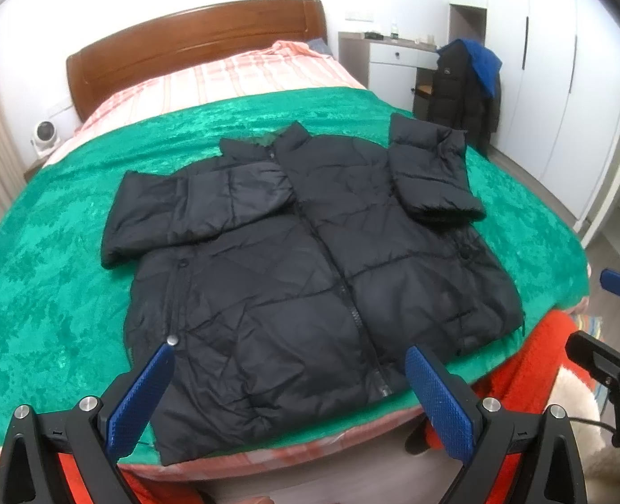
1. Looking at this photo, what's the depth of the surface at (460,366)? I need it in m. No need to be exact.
0.29
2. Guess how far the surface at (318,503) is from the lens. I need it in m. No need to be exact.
0.51
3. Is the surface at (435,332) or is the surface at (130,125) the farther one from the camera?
surface at (130,125)
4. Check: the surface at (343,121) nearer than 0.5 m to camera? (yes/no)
no
